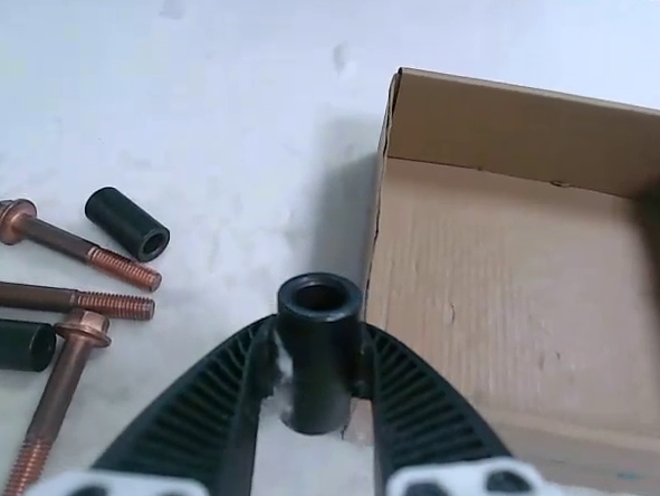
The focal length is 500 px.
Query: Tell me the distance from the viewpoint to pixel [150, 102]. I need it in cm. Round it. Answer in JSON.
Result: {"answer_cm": 29}
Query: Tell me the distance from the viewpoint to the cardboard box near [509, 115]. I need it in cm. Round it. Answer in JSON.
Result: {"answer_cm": 23}
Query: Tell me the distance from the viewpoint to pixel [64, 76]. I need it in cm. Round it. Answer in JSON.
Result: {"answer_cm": 30}
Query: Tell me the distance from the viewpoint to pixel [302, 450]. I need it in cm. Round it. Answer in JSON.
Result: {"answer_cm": 18}
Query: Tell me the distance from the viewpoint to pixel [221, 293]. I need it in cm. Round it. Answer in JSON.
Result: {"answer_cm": 22}
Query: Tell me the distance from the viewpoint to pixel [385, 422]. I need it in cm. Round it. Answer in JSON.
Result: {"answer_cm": 9}
